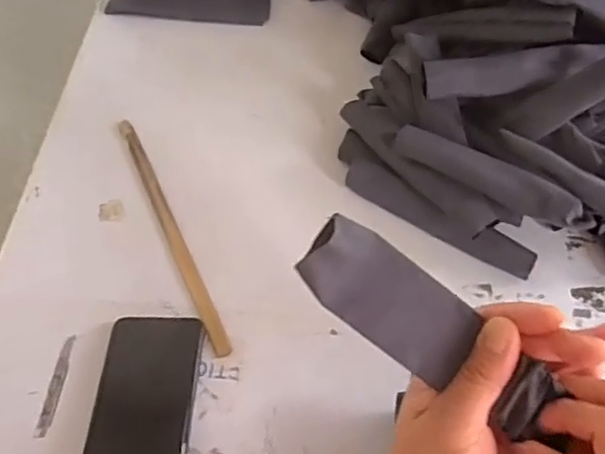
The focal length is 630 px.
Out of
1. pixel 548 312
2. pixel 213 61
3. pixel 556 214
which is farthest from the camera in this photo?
pixel 213 61

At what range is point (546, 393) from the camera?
1.040 ft

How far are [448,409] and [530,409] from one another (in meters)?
0.042

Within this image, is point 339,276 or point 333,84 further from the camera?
point 333,84

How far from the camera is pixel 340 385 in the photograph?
530 millimetres

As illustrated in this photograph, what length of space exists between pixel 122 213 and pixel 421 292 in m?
0.384

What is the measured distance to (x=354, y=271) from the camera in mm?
316

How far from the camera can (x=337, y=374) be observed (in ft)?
1.753

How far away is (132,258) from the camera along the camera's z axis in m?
0.600

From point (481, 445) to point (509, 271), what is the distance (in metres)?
0.275

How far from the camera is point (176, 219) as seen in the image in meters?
0.610

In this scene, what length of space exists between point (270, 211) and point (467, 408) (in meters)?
0.318

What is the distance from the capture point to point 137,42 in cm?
71.3

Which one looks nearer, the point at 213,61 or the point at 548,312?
the point at 548,312

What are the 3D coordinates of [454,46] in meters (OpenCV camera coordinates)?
(0.151, -0.180, 0.613)

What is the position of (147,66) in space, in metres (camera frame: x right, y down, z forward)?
(-0.169, -0.176, 0.694)

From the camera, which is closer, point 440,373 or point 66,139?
point 440,373

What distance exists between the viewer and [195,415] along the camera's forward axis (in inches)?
20.93

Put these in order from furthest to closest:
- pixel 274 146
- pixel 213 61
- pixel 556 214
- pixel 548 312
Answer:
1. pixel 213 61
2. pixel 274 146
3. pixel 556 214
4. pixel 548 312

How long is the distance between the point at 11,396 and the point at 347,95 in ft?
1.335

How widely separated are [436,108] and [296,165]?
144 millimetres

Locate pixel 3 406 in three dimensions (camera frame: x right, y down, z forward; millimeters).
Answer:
(-241, 144, 545)

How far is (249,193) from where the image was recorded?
59.7 cm
